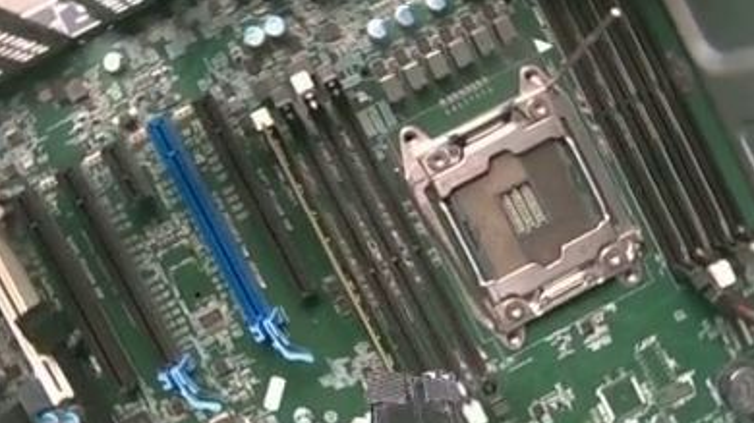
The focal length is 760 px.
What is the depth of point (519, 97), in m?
0.315
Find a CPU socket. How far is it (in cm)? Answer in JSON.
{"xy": [515, 194], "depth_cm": 31.6}
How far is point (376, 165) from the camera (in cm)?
30.9
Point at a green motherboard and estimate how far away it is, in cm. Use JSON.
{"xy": [318, 97], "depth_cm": 30.9}
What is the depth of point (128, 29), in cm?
30.8
